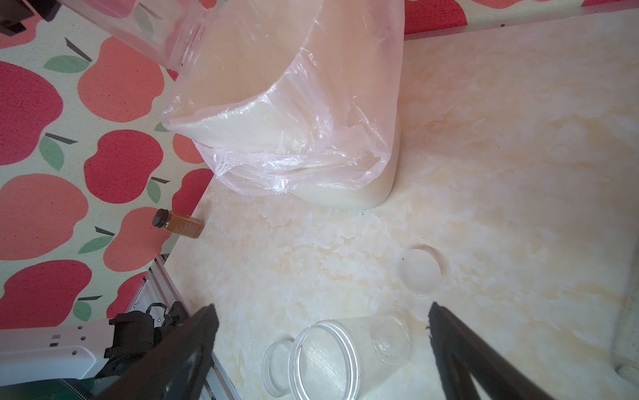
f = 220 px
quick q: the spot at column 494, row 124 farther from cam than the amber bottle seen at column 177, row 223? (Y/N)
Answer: N
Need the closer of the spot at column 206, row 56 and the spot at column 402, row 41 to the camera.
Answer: spot at column 402, row 41
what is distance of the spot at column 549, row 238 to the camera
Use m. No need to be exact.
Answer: 0.25
